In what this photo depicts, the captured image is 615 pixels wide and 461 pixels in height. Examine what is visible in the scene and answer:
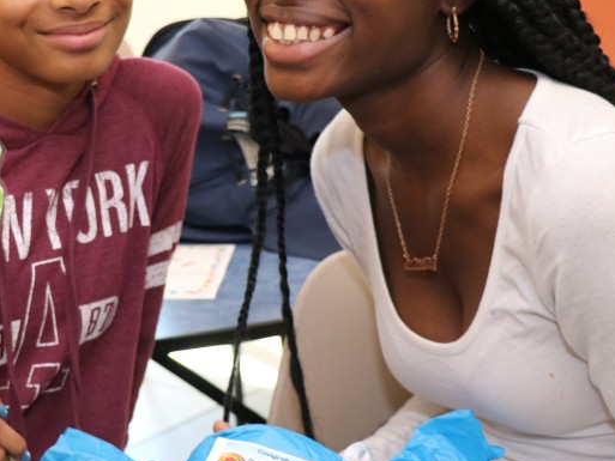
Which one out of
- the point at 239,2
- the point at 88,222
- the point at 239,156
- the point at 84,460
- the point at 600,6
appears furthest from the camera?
the point at 239,2

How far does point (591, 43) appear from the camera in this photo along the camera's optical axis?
4.79 feet

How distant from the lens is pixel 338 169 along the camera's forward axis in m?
1.60

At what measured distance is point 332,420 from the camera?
182 cm

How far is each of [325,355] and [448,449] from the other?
22.4 inches

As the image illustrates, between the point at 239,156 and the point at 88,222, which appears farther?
the point at 239,156

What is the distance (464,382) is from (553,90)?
320mm

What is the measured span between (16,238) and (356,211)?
41 cm

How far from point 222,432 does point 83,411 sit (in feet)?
1.66

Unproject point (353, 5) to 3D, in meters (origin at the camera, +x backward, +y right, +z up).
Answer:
(-1.31, 0.04, 0.22)

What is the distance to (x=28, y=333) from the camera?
1595mm

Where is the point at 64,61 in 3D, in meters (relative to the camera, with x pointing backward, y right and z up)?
(-1.54, -0.29, 0.20)

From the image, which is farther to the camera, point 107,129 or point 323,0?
point 107,129

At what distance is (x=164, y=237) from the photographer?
1786 mm

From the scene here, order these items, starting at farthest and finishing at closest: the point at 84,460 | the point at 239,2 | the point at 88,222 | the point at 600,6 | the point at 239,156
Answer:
the point at 239,2 > the point at 600,6 > the point at 239,156 > the point at 88,222 > the point at 84,460

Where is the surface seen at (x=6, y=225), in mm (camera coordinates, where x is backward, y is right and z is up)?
(-1566, -363, 6)

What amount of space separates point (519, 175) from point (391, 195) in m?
0.24

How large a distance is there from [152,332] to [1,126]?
39cm

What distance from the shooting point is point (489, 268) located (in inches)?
54.3

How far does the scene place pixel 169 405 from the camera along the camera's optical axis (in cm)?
361

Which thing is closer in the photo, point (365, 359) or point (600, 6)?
point (365, 359)

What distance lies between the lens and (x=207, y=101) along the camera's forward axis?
8.53 feet

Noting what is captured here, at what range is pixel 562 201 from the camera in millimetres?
1265
